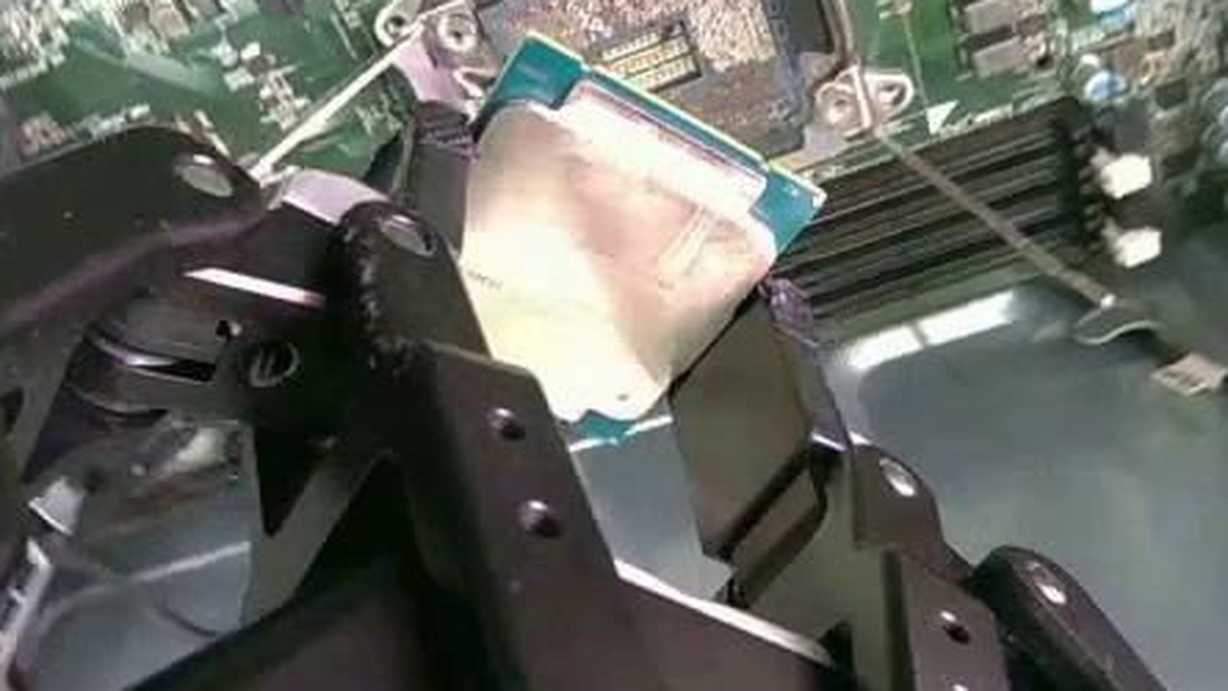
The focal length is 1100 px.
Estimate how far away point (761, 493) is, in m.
0.129
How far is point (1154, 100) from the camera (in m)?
0.242
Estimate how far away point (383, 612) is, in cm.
7.3
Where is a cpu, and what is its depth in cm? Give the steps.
Position in the image: (615, 244)
Endpoints: (468, 177), (723, 321)
Span in pixels = sqrt((723 - 468)^2 + (321 - 177)^2) = 293 px
True span ≈ 4.0 cm
Distance = focal length * true span / span in pixels = 1100 * 4.0 / 293 = 15.0 cm
